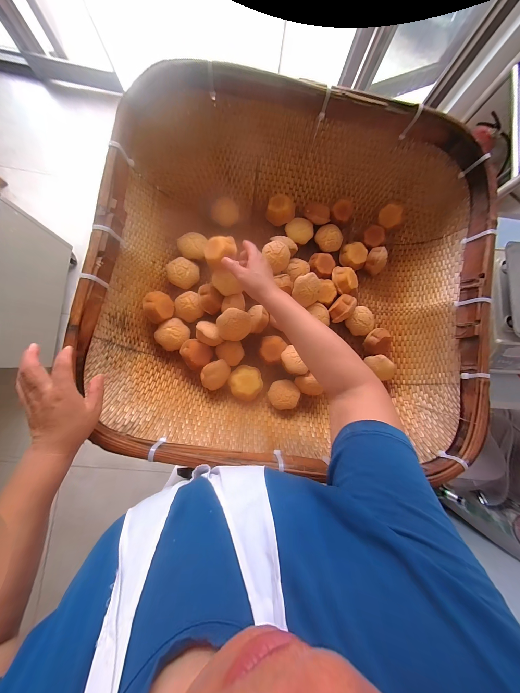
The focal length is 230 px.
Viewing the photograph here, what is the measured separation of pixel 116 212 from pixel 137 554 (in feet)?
1.663

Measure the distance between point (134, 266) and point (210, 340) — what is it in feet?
0.743

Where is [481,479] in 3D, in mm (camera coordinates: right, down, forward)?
(843, 505, 868)

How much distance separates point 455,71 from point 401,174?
0.890m

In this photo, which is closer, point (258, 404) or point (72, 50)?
point (258, 404)

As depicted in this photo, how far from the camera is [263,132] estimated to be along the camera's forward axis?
0.515 metres

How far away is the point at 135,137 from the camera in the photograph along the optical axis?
0.449 m

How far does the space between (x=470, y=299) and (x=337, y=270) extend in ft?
0.880

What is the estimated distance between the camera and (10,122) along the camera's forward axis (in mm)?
1319

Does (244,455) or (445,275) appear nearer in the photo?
(244,455)

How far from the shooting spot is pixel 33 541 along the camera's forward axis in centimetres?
26.5

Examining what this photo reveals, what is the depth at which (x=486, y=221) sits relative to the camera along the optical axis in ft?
1.470

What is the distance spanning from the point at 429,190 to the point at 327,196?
0.755 ft

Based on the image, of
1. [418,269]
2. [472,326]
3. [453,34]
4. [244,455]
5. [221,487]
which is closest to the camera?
[221,487]

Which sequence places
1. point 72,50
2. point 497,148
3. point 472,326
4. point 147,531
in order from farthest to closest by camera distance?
point 72,50 > point 497,148 > point 472,326 > point 147,531

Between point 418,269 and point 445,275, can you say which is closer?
point 445,275

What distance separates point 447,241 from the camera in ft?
1.744

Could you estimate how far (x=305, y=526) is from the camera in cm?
21.4

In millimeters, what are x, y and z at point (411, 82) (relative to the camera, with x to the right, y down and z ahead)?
(699, -1215, 1048)

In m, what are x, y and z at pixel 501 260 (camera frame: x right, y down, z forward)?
(0.548, -0.194, 0.516)

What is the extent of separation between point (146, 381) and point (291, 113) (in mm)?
658

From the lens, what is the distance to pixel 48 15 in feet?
3.881

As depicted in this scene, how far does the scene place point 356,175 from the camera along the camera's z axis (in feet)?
1.834
